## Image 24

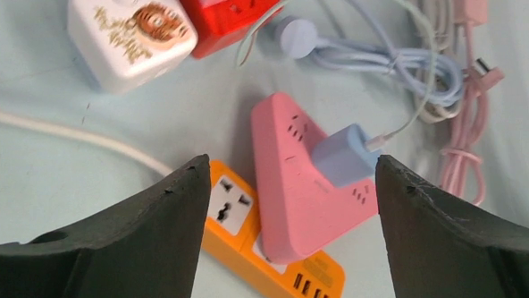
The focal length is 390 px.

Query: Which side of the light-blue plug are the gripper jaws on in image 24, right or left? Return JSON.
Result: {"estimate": "left"}
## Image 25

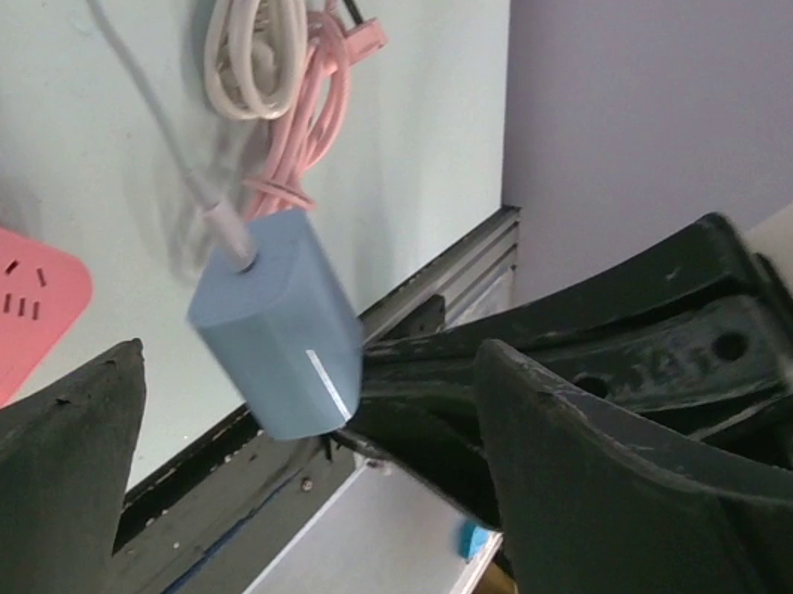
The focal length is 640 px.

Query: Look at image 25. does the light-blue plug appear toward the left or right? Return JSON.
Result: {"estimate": "left"}
